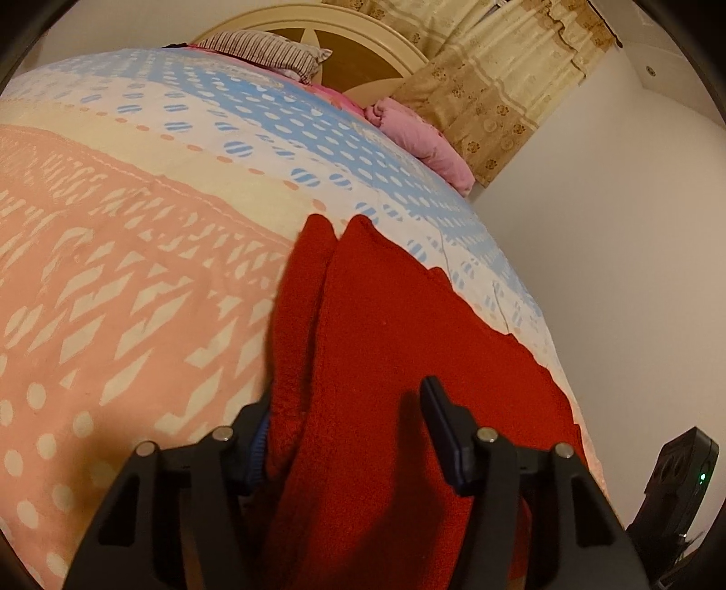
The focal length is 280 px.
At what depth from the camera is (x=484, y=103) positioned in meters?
1.152

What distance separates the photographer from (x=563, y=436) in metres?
0.227

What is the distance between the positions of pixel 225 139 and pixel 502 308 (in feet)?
1.378

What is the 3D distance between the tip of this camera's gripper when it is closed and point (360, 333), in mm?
24

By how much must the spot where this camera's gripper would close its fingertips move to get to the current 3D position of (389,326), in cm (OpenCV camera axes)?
(2.0, -2.6, 2.2)

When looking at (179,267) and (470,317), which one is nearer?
(179,267)

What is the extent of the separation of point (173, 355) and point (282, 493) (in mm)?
66

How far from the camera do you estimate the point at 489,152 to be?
1.371 meters

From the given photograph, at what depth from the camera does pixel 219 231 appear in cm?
14.9

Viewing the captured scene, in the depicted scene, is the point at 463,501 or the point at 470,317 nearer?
the point at 463,501

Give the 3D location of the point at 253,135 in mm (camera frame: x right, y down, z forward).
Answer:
(-116, -199, 259)

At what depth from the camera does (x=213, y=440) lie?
0.222 feet

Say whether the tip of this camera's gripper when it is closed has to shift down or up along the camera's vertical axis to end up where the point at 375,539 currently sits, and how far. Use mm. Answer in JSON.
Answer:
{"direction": "down", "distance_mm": 46}

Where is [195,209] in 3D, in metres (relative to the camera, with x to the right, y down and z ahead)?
(-0.100, -0.063, 0.146)

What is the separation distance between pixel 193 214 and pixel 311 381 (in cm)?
12.6

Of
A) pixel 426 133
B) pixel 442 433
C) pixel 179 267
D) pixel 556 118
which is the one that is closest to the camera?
pixel 442 433

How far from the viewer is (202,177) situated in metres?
0.167

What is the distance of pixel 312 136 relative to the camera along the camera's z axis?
0.392m

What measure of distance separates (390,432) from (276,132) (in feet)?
1.241

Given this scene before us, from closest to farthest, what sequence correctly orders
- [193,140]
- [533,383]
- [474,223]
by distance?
[193,140] → [533,383] → [474,223]

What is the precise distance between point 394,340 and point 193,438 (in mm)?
107

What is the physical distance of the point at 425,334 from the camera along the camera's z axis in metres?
0.173

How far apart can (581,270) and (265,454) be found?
1788mm

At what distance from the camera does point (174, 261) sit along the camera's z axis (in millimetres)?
117

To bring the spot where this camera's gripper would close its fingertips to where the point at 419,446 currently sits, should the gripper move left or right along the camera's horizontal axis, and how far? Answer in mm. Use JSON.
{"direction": "right", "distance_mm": 28}

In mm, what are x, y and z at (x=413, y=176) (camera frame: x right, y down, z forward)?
(147, -334, 632)

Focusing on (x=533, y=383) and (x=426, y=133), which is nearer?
(x=533, y=383)
